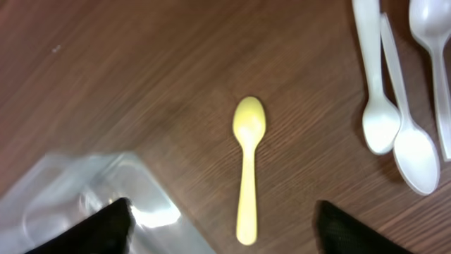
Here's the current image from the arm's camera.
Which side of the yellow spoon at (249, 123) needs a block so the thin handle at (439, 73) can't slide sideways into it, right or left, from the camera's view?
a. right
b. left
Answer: a. right
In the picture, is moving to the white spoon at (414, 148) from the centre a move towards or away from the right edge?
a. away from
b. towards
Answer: b. towards
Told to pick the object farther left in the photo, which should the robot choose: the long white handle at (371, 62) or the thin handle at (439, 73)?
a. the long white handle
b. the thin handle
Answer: a. the long white handle
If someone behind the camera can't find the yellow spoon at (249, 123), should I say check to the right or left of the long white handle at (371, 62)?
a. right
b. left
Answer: b. left
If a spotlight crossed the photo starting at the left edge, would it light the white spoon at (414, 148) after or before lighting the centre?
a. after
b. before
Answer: a. after
